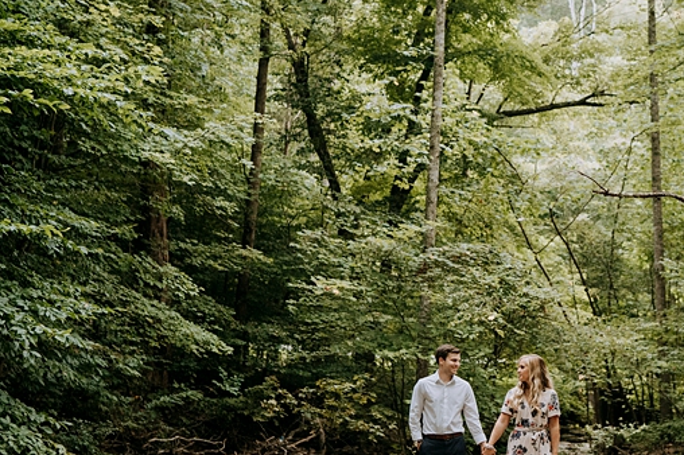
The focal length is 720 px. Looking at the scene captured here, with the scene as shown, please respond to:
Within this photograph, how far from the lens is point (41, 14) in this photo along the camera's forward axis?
7506 mm

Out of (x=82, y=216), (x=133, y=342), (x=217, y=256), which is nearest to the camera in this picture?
(x=82, y=216)

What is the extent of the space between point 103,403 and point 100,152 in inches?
126

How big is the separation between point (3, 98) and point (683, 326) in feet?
32.1

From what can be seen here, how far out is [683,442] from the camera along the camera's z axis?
11.5 m

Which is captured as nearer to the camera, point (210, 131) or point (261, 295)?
point (210, 131)

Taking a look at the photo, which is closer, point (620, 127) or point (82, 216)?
point (82, 216)

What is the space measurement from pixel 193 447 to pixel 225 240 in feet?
12.3

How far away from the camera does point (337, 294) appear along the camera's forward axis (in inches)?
394

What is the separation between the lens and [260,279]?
14.2 meters

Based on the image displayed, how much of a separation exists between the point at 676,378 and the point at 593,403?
141 inches

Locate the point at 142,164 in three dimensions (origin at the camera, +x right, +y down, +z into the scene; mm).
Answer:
(-2694, -898, 10427)

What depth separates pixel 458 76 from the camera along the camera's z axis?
48.0 feet

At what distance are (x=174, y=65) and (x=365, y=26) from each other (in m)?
5.01

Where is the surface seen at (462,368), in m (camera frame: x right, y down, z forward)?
(1.82, 2.09, 10.80)

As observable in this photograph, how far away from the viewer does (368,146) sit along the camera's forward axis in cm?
1269

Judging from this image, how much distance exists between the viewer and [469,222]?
13.2 meters

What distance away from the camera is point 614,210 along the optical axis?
1480 cm

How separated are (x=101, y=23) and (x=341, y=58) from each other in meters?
6.86

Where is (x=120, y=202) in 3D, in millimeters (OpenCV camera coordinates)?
(-2966, -382, 10472)

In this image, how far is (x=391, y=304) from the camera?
34.3 feet

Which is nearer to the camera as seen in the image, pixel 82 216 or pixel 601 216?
pixel 82 216

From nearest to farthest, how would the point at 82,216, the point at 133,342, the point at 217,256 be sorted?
the point at 82,216 < the point at 133,342 < the point at 217,256
